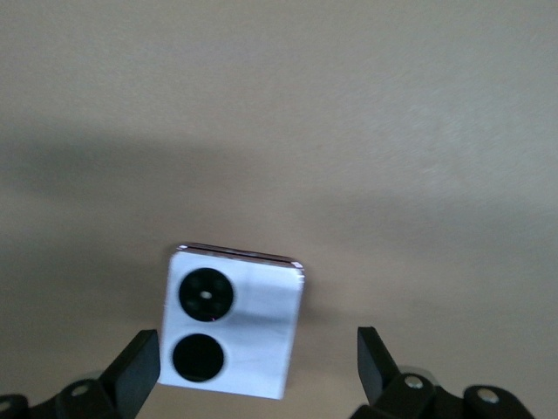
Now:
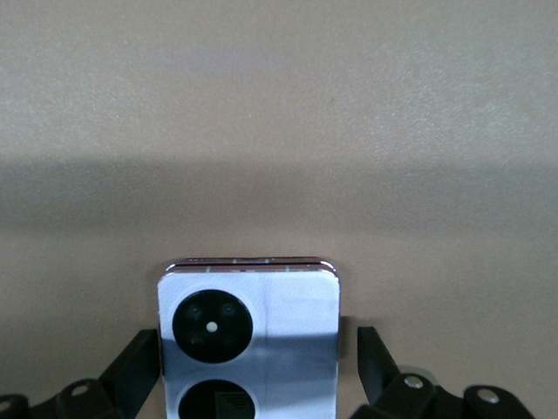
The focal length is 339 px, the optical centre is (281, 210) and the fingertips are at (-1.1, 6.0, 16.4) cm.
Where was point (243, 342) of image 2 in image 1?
[226, 309]
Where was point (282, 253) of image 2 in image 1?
[266, 251]
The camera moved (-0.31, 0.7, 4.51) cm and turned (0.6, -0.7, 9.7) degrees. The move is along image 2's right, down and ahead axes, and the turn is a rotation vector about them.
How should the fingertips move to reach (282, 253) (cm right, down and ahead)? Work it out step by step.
Same point in image 1: (266, 251)
Lens distortion: small
Without the rotation = (266, 251) rotated by (-0.6, 0.7, -9.7) degrees = (278, 256)
Shift in x = 278 - 282 = -4 px, too small to triangulate
Depth by eye ≈ 14.7 cm
Right of the camera = (x - centre x) × depth / focal length = (282 - 281) × 14.7 / 339 = 0.0 cm
Down from the camera = (y - centre y) × depth / focal length = (253 - 210) × 14.7 / 339 = 1.9 cm
Offset = (right, down, depth) - fingertips = (0.0, 1.9, 14.7) - (-1.1, 6.0, 16.4) = (1.1, -4.1, -1.7) cm
Between the fingers? no
